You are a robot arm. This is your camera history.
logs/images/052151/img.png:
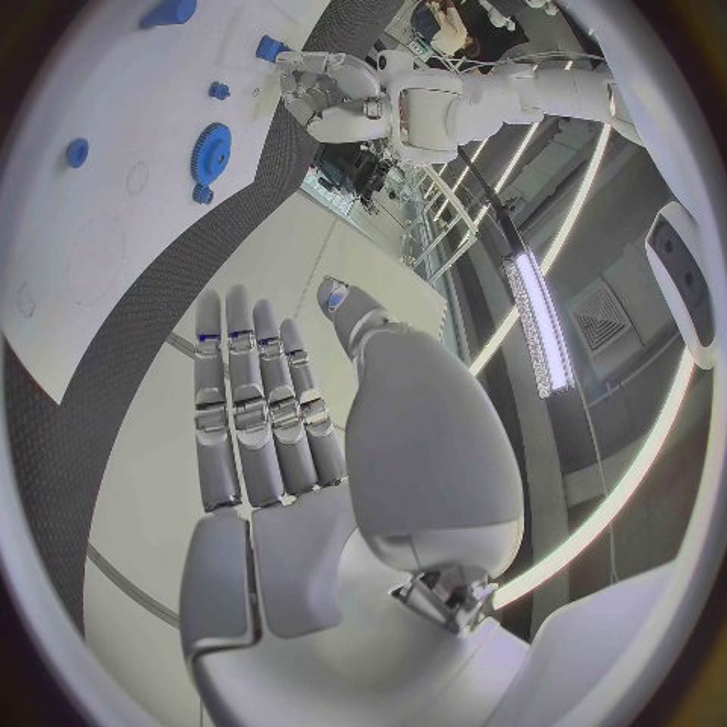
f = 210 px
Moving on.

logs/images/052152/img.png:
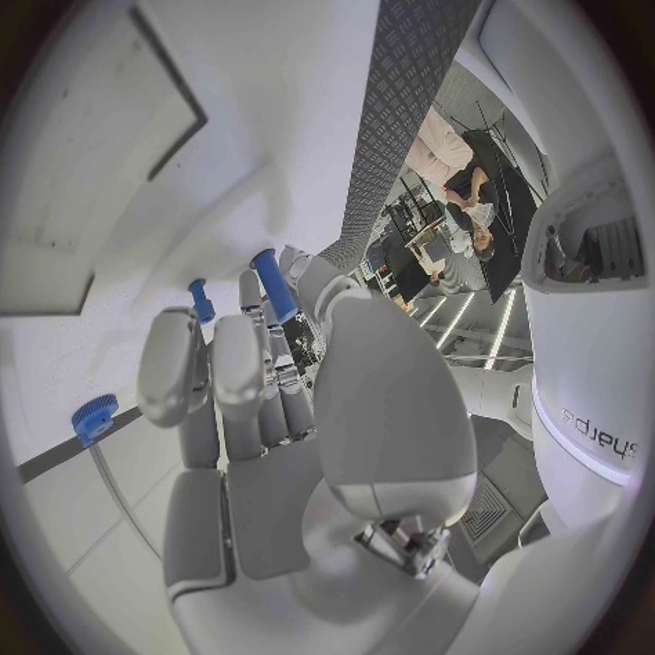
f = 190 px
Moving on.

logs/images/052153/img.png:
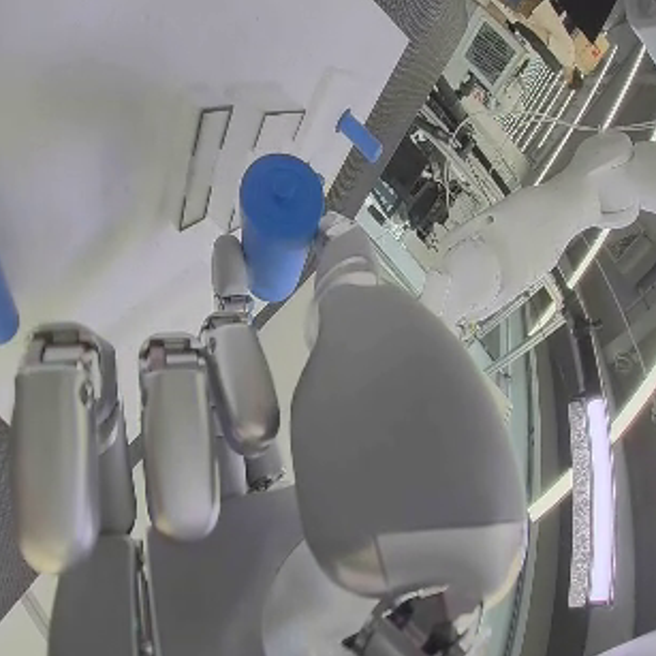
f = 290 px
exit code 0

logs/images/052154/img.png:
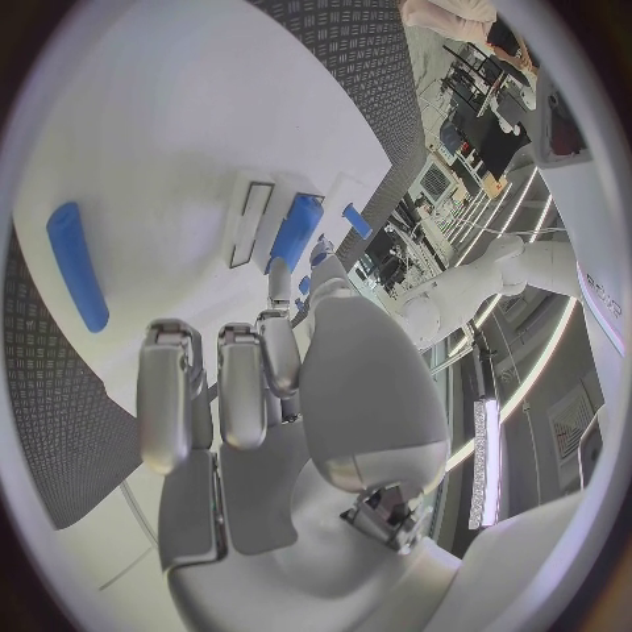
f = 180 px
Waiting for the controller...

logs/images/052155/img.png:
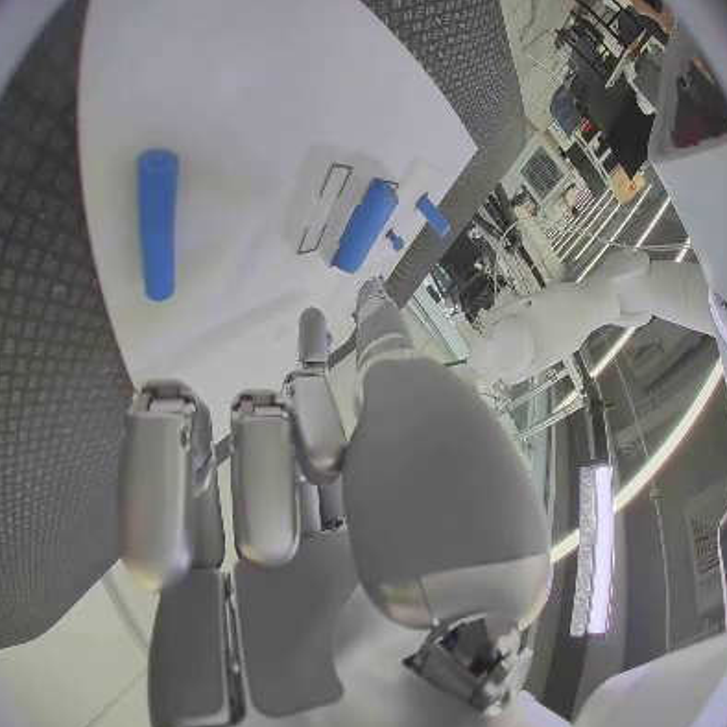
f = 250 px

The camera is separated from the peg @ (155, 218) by 0.07 meters.
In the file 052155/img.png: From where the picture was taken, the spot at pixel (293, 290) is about 0.22 meters away.
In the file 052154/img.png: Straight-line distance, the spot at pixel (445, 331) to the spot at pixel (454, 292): 0.07 meters.
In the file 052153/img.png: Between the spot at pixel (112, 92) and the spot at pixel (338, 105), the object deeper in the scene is the spot at pixel (338, 105).
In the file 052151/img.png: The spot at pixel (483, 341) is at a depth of 2.04 meters.
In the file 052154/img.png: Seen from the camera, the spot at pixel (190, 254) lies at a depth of 0.10 meters.
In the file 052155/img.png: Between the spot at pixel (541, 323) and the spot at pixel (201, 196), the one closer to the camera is the spot at pixel (201, 196).
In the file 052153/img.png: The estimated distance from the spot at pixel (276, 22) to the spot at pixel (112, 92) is 0.08 meters.
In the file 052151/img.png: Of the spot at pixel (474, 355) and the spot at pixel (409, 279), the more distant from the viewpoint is the spot at pixel (474, 355).
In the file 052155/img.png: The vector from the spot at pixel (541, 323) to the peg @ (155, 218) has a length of 0.50 meters.
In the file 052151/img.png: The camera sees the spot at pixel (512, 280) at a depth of 0.51 meters.
